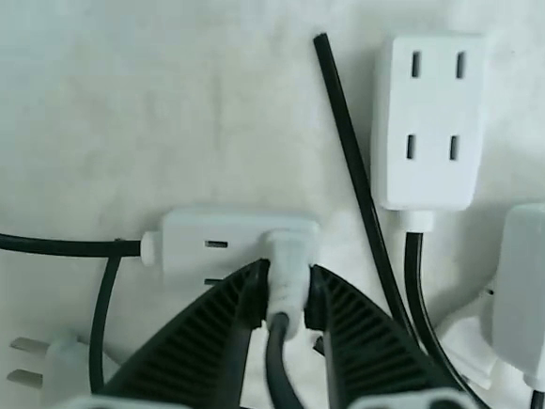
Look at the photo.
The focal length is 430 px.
Between the white outlet block at pixel (x=201, y=243) and the plug at pixel (x=427, y=131), which is at greater depth?
Looks like the white outlet block.
Next: overall length of the plug at pixel (x=427, y=131).
Roughly 55 millimeters.
Looking at the plug at pixel (x=427, y=131), how wide is it?
roughly 30 millimeters
